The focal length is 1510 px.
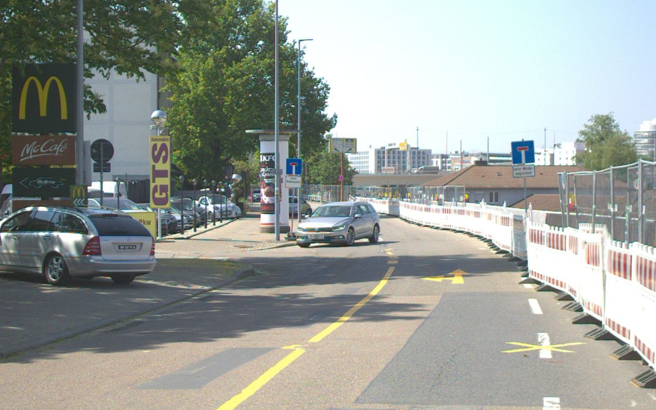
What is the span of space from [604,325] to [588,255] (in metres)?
2.84

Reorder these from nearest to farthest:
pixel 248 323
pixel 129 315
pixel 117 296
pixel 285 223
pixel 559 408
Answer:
pixel 559 408
pixel 248 323
pixel 129 315
pixel 117 296
pixel 285 223

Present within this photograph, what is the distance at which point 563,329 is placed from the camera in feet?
59.5

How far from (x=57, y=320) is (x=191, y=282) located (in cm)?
867

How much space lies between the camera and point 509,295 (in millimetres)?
24305

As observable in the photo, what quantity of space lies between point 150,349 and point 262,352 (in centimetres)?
150

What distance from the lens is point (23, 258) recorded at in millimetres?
27926

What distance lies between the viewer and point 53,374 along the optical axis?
13.8 metres

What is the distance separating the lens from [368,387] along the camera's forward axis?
12273 millimetres

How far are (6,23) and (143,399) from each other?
2164 centimetres

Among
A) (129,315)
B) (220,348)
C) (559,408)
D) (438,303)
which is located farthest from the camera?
(438,303)

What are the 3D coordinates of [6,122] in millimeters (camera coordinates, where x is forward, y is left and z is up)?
(34678, 7424, 1883)

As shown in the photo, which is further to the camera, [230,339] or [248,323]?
[248,323]

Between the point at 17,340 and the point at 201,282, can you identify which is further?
the point at 201,282

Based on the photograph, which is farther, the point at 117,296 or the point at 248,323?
the point at 117,296

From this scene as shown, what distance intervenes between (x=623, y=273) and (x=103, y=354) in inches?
226

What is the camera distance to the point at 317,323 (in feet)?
62.9

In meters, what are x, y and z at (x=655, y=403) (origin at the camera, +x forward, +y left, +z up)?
(11.40, -2.48, -1.49)

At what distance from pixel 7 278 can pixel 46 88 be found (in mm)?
7638

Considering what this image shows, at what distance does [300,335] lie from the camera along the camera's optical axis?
1765cm

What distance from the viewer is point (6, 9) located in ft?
109

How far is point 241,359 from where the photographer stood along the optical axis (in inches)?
586

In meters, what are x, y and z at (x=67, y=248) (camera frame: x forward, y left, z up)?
(26.84, 4.65, -0.77)
